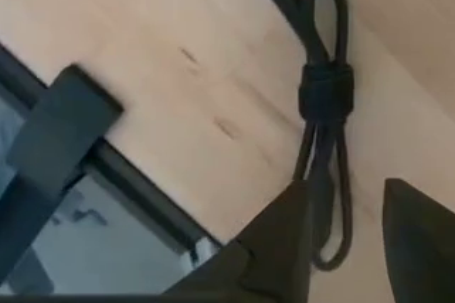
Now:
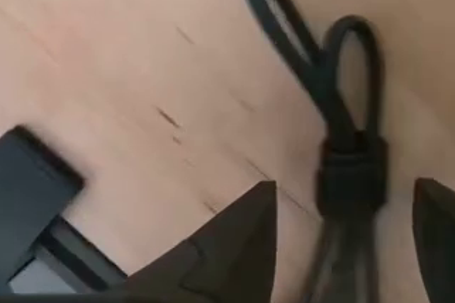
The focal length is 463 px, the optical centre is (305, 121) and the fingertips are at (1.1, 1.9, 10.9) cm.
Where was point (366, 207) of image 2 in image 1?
[338, 114]
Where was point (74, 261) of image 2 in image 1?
[115, 175]
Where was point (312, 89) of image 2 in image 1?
[296, 28]
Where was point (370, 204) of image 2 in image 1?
[341, 112]
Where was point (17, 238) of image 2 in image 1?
[69, 157]
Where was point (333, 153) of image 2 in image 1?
[311, 71]
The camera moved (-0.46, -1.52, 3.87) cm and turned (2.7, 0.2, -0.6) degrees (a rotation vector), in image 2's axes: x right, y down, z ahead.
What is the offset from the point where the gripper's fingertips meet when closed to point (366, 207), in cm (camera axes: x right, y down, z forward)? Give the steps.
Match in image 1: (338, 114)
Lens distortion: small
With the camera's turn undone = (338, 114) rotated by (-2.7, -0.2, 0.6) degrees = (336, 136)
Disparity in y = 136 - 207 = -71 px
Pixels from centre = 136 - 121 = 15 px
Depth = (focal length * move down - pixels from centre * move ahead) / disparity = (463 * (-1.52) - 15 * 3.87) / (-71) = (-703.76 - 58.05) / (-71) = -761.81 / (-71) = 10.7 cm
Right of the camera = (x - centre x) * depth / focal length = (366 - 305) * 10.7 / 463 = 1.4 cm
Down from the camera = (y - centre y) * depth / focal length = (207 - 121) * 10.7 / 463 = 2.0 cm
From the fingertips = (right, down, depth) - fingertips = (1.4, 2.0, 10.7) - (1.1, 1.9, 10.9) = (0.3, 0.1, -0.2) cm
Between the fingers? yes
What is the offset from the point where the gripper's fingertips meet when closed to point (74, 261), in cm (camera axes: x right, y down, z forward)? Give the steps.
Match in image 1: (115, 175)
Lens distortion: small
With the camera's turn undone = (115, 175) rotated by (-2.7, -0.2, 0.6) degrees = (111, 195)
Disparity in y = 195 - 261 = -66 px
Pixels from centre = 195 - 121 = 74 px
Depth = (focal length * move down - pixels from centre * move ahead) / disparity = (463 * (-1.52) - 74 * 3.87) / (-66) = (-703.76 - 286.38) / (-66) = -990.14 / (-66) = 15.0 cm
Right of the camera = (x - centre x) * depth / focal length = (74 - 305) * 15.0 / 463 = -7.5 cm
Down from the camera = (y - centre y) * depth / focal length = (261 - 121) * 15.0 / 463 = 4.5 cm
From the fingertips = (right, down, depth) - fingertips = (-7.5, 4.5, 15.0) - (1.1, 1.9, 10.9) = (-8.6, 2.6, 4.1) cm
Between the fingers? no
